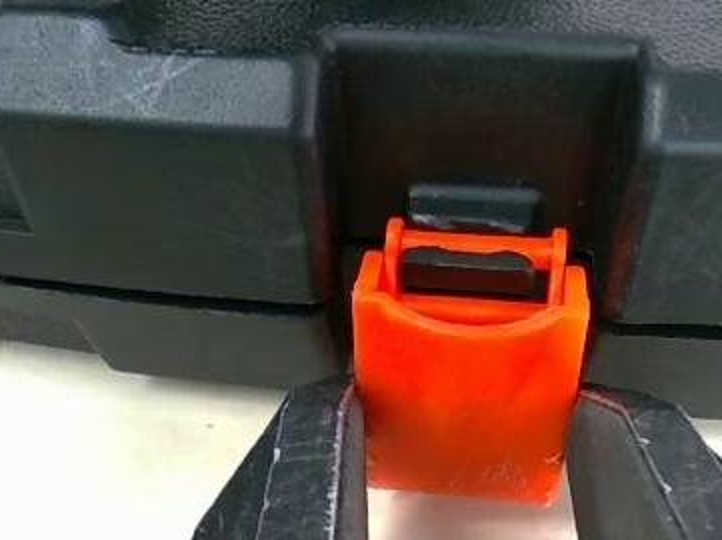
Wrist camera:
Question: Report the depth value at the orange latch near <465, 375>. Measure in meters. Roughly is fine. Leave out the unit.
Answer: 0.09

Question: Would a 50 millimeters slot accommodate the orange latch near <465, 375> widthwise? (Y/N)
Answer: Y

